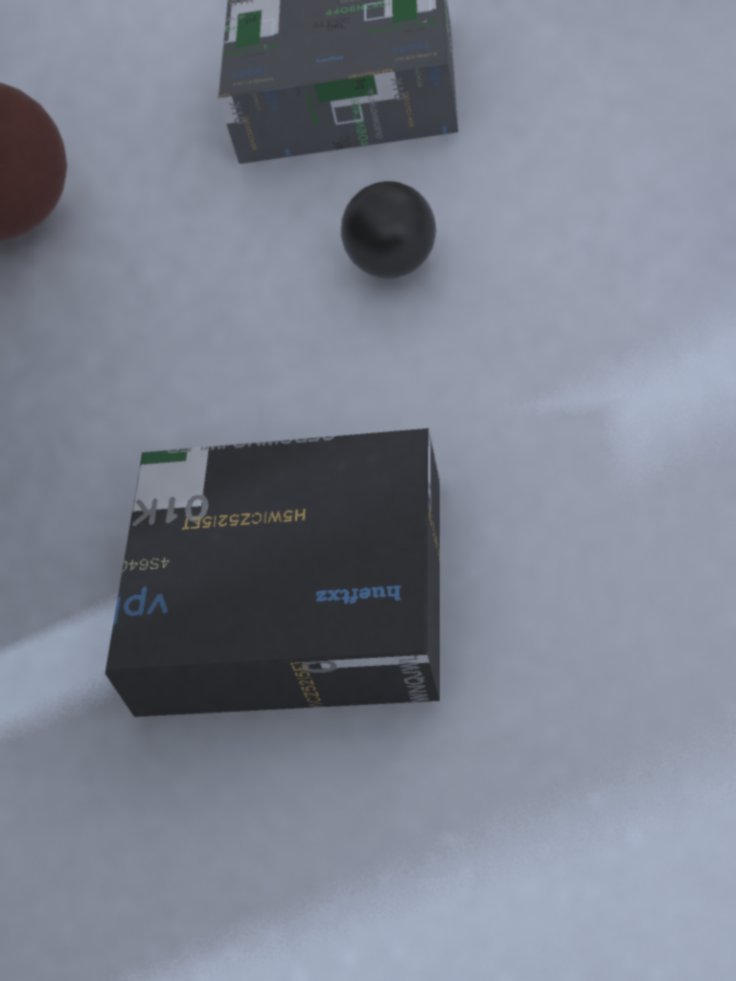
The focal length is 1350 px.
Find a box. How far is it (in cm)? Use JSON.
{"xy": [334, 75], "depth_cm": 47.4}
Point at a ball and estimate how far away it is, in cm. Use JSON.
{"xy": [388, 229], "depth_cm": 42.9}
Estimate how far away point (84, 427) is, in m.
0.437
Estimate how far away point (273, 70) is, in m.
0.482
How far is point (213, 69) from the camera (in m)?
0.543
